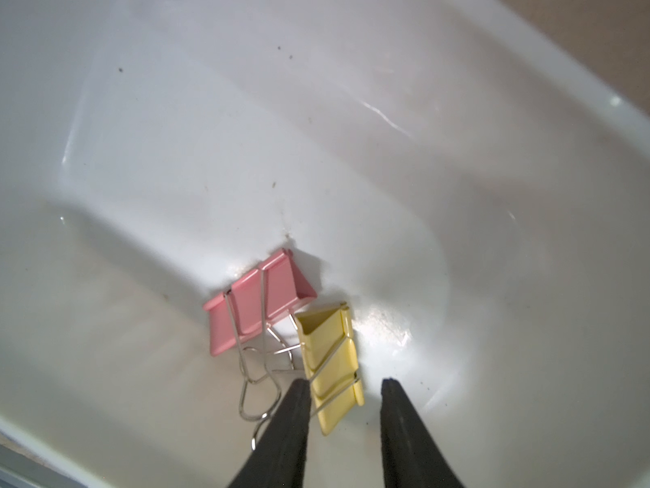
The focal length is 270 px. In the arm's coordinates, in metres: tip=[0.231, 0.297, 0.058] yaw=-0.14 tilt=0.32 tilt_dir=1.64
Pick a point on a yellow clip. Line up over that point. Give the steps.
Yellow clip: pixel (330, 350)
Going straight down, the gripper lands at: (351, 337)
Gap right in the picture ≈ -0.010 m
Gap up in the picture ≈ -0.003 m
Picture right, in the arm's axes = (cos(yaw), sin(yaw)) = (cos(-0.14), sin(-0.14)) = (0.990, -0.140)
Picture up, in the arm's axes = (-sin(yaw), cos(yaw)) = (0.140, 0.990)
Move = gap right × picture right + gap up × picture up = -0.010 × (0.990, -0.140) + (-0.003) × (0.140, 0.990) = (-0.010, -0.002) m
New position = tip + move = (0.231, 0.297) + (-0.010, -0.002) = (0.221, 0.295) m
Distance to move = √((-0.010)² + (-0.002)²) = 0.010 m
Lined up before the move (within 0.02 m)? 0.010 < 0.02, so yes
